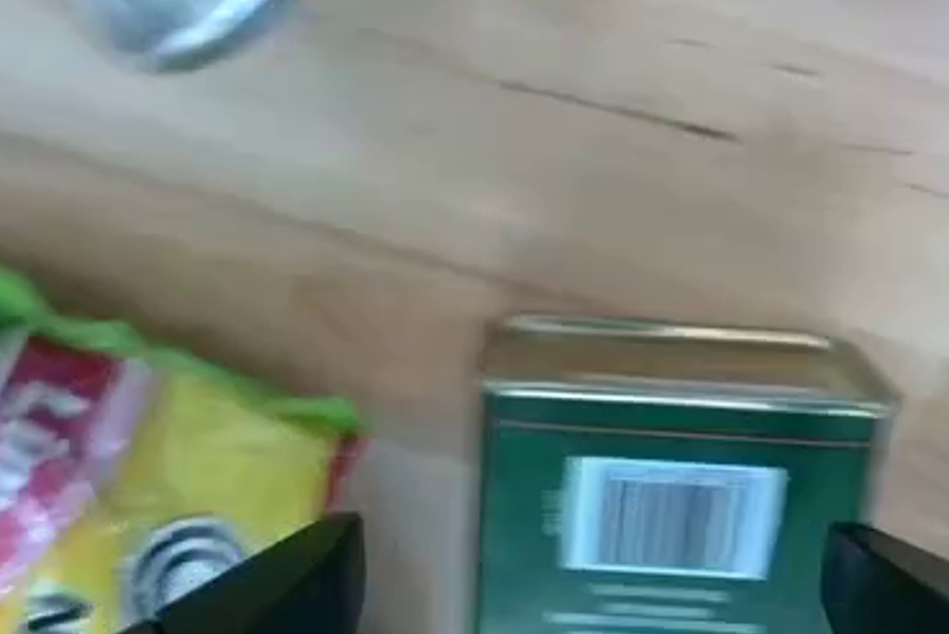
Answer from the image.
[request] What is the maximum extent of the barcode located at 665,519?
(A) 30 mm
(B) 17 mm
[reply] A
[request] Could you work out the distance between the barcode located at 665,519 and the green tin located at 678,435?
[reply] 14 mm
